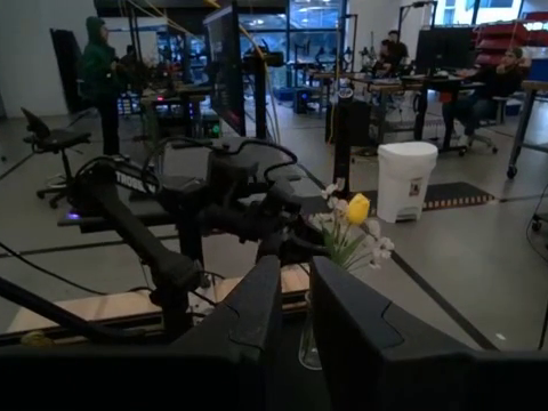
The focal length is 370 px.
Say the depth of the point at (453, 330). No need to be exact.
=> about 198cm
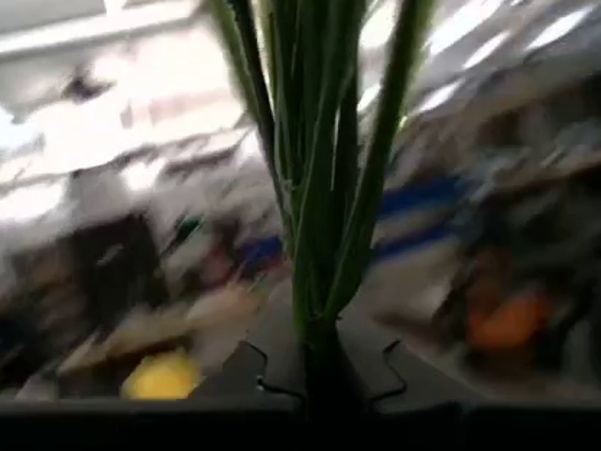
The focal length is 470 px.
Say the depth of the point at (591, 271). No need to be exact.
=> about 241cm
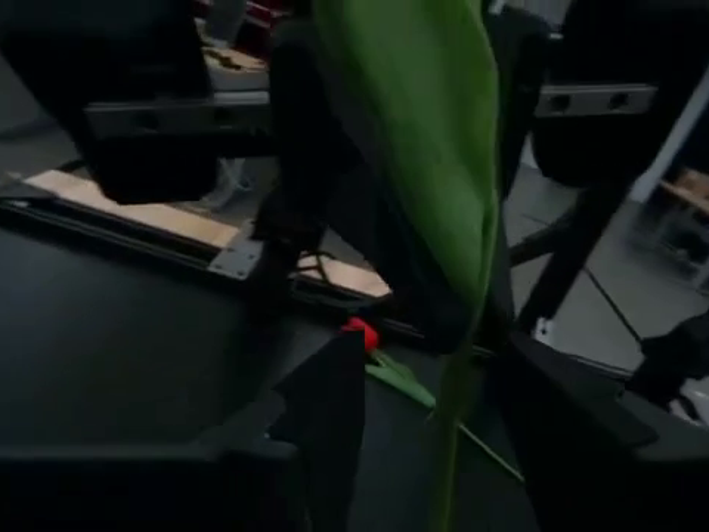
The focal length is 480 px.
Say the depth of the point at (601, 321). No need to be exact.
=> about 316cm
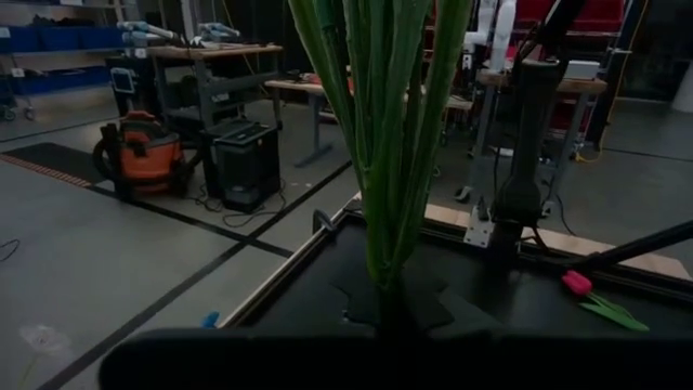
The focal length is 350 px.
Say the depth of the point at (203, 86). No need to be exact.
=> about 347cm
